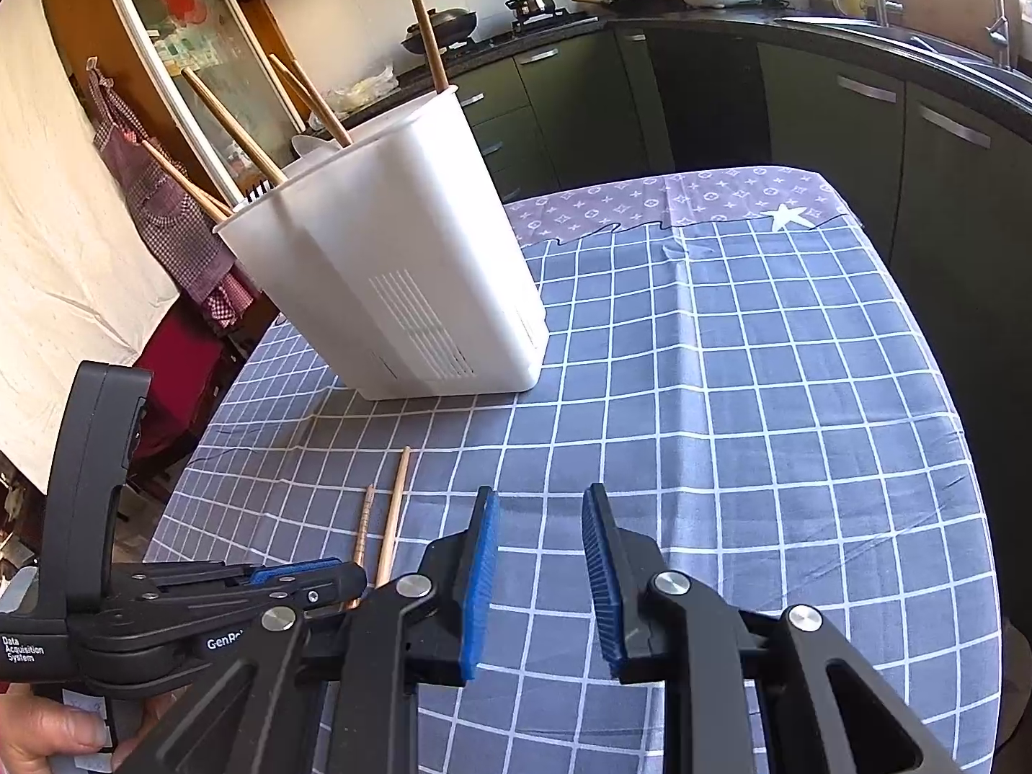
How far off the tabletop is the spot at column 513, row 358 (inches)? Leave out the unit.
1.1
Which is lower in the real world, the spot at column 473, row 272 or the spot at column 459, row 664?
spot at column 473, row 272
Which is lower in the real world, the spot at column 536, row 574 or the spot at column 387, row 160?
spot at column 536, row 574
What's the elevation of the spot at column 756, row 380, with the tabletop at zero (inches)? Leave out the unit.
0.0
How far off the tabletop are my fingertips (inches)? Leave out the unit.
2.4
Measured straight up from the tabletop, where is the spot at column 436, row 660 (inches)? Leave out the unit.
4.3
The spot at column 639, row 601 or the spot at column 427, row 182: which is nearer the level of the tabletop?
spot at column 639, row 601
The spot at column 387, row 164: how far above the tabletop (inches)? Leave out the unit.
5.7
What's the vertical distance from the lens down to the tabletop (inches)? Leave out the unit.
7.0
